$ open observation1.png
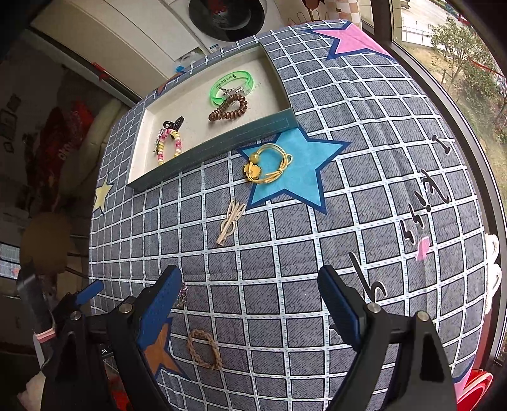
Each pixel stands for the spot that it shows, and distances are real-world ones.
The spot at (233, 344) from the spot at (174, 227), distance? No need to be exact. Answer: 17 centimetres
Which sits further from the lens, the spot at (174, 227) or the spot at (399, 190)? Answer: the spot at (174, 227)
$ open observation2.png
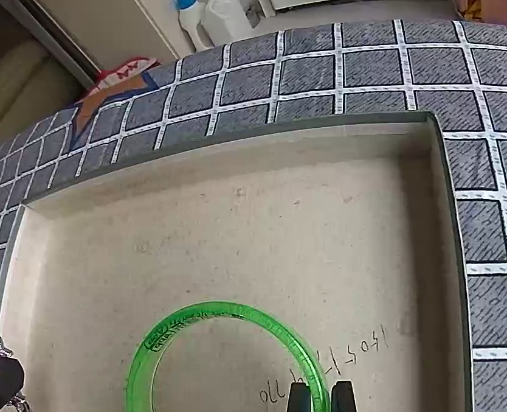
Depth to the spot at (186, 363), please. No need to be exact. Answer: 17 centimetres
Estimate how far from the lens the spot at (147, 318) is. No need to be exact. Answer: 20 centimetres
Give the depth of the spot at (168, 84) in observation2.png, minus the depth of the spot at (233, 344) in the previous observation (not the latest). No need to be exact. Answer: 11 centimetres
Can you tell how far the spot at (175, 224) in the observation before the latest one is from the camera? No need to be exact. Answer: 26 centimetres
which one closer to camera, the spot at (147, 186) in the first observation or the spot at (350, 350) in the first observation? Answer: the spot at (350, 350) in the first observation
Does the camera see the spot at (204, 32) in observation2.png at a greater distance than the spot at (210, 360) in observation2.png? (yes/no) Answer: yes
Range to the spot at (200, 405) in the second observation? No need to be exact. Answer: 16 centimetres
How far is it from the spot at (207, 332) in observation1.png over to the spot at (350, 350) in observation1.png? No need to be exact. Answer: 16 centimetres
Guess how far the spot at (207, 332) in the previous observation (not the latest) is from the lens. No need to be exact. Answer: 20 centimetres
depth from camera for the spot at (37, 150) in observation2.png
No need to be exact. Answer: 35 centimetres
